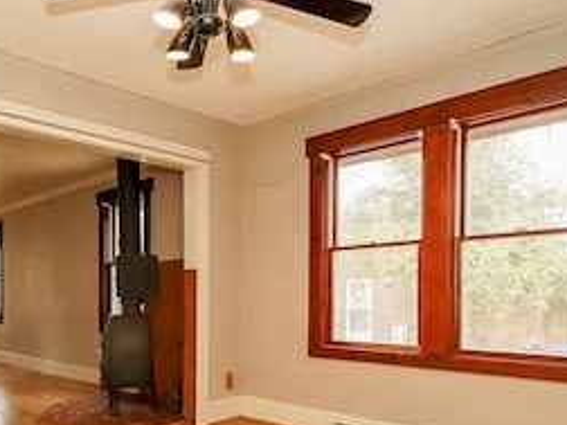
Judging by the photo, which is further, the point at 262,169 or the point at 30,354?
the point at 30,354

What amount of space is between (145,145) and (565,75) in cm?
268

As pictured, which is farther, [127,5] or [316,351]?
[316,351]

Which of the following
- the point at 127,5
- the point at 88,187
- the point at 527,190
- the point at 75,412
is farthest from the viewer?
the point at 88,187

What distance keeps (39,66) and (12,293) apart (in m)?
5.68

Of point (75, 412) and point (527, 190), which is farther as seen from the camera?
point (75, 412)

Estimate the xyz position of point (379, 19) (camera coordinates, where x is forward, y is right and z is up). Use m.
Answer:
(3.19, 0.45, 1.01)

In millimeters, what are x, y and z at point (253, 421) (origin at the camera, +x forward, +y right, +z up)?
(4277, -299, -1872)

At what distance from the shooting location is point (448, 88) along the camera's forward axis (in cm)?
385

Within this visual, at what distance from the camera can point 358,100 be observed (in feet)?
14.0

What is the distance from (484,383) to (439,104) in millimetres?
1856

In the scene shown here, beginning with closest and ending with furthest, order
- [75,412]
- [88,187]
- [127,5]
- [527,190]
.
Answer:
[127,5], [527,190], [75,412], [88,187]

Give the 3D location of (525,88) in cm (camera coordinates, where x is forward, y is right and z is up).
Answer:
(357, 136, 67)

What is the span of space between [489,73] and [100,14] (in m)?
2.42

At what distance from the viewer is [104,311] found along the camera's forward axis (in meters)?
6.04

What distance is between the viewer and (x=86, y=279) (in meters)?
6.39

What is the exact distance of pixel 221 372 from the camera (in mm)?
4350

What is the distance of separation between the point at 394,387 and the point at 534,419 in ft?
2.82

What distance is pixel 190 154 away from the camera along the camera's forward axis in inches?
170

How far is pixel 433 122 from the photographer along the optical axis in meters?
3.86

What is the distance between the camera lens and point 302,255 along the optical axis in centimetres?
435

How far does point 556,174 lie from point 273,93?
6.33ft

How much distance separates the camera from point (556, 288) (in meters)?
3.32
